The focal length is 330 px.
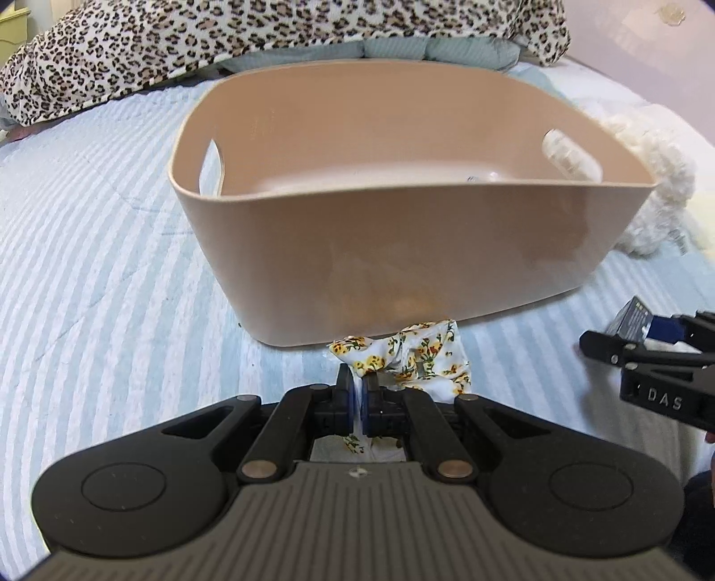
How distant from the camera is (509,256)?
0.150 meters

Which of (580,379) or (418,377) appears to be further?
(580,379)

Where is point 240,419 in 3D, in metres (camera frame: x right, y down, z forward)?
(-0.031, 0.033, 0.079)

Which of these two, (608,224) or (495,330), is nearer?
(608,224)

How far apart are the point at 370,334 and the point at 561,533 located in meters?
0.154

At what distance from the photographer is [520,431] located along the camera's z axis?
0.248 feet

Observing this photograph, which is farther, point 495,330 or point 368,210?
point 495,330

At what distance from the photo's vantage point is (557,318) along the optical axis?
218 mm

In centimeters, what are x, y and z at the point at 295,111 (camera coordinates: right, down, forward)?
(-5.4, -15.2, 25.1)

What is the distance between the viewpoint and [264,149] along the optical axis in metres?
0.266

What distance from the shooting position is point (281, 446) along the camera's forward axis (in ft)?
0.220

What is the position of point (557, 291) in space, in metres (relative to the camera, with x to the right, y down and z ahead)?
(0.142, 0.000, 0.209)

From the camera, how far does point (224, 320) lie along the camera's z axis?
0.654ft

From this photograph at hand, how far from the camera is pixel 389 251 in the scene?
0.129 m

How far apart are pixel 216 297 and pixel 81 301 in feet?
0.403

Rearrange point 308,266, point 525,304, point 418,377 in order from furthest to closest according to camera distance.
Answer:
point 525,304, point 418,377, point 308,266

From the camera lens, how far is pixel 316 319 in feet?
0.538

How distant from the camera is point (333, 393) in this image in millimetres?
108

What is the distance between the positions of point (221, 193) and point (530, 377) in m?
0.235

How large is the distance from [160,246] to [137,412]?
140 mm

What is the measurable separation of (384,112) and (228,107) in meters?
0.137

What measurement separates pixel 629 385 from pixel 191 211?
212 mm

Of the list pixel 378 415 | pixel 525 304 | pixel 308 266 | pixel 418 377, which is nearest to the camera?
pixel 378 415
